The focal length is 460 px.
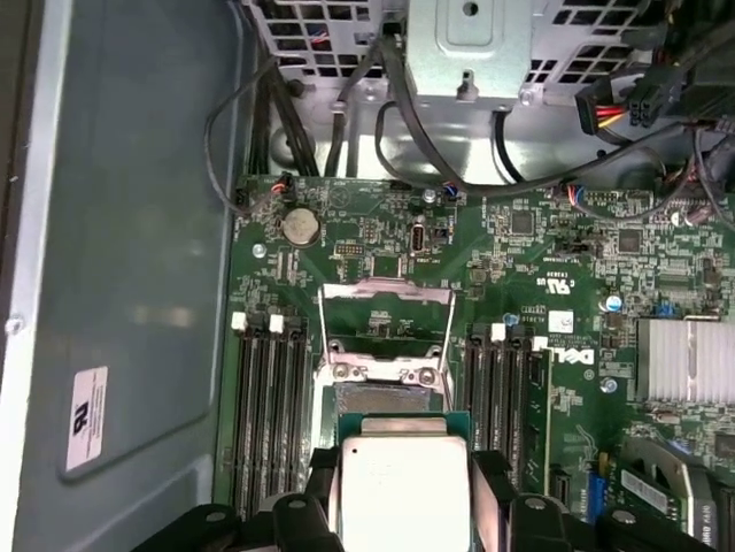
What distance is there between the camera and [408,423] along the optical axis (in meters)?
0.154

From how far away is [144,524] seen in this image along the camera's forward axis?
0.612ft

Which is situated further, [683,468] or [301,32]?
[301,32]

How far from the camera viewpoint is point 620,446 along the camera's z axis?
239mm

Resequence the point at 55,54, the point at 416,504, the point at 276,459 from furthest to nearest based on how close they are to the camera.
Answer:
the point at 276,459
the point at 416,504
the point at 55,54

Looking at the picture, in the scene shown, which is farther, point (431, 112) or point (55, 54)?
point (431, 112)

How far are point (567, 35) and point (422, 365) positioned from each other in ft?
0.584

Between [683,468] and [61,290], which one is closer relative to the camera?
[61,290]

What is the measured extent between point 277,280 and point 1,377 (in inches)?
6.14

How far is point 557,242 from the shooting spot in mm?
249

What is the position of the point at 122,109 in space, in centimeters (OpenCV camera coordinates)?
(-8.4, -5.9, 15.4)

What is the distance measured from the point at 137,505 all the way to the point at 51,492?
2.13 inches

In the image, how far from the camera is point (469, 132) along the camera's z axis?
0.271 metres

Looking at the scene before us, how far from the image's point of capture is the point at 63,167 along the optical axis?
12.8 cm

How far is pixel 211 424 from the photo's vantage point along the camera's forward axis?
0.815 ft

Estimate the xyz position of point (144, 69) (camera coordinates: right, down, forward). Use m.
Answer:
(-0.082, -0.078, 0.166)

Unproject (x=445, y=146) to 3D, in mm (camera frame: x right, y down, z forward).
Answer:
(46, -81, 272)

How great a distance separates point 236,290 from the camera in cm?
25.8

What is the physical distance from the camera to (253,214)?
0.261 meters

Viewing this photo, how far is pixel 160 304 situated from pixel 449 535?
0.142 metres

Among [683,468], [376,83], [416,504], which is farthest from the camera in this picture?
[376,83]

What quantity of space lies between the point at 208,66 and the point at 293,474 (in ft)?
0.707

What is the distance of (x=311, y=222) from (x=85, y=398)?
142 mm
